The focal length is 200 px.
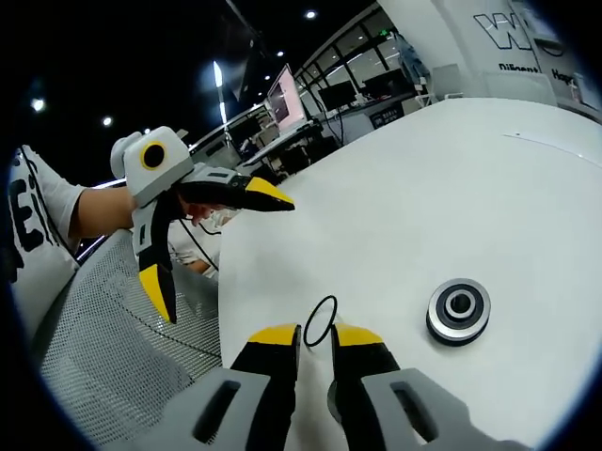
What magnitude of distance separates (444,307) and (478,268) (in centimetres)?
5.7

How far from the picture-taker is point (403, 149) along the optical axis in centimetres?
36.3

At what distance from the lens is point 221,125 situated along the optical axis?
3.808m

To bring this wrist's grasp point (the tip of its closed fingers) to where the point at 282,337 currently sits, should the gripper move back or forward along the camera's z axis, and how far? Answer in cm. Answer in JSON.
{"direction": "back", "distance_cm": 4.2}

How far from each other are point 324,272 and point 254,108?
4.713 metres

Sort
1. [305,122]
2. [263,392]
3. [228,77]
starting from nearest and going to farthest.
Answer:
[263,392] < [305,122] < [228,77]

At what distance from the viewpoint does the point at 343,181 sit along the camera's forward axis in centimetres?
36.5

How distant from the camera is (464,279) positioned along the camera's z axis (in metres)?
0.098

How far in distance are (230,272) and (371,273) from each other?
0.219 m

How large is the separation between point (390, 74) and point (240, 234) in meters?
2.791

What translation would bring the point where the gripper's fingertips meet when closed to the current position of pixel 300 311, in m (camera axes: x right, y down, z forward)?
(-0.012, 0.012, 0.047)

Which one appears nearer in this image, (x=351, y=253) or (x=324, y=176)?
(x=351, y=253)

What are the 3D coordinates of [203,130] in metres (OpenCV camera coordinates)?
(-2.516, -2.397, 3.808)

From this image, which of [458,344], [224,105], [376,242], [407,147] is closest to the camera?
[458,344]

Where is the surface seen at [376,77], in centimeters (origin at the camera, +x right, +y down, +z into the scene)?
(95.9, -220.2, 211.0)

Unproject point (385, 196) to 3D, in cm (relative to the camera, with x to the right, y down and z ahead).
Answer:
(10.3, -4.7, 25.6)

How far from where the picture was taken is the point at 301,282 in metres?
0.204

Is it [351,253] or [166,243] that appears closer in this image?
[166,243]

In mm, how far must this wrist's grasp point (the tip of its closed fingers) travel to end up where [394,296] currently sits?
64

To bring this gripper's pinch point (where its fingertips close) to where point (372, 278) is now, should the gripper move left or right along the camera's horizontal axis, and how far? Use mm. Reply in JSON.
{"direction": "right", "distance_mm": 51}

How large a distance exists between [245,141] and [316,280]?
3.406 metres

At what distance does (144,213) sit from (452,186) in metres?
0.350

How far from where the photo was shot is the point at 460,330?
0.077 metres

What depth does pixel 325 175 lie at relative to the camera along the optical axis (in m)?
0.447

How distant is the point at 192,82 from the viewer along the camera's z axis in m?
2.262

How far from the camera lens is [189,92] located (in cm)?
248.8

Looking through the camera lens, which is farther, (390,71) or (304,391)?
(390,71)
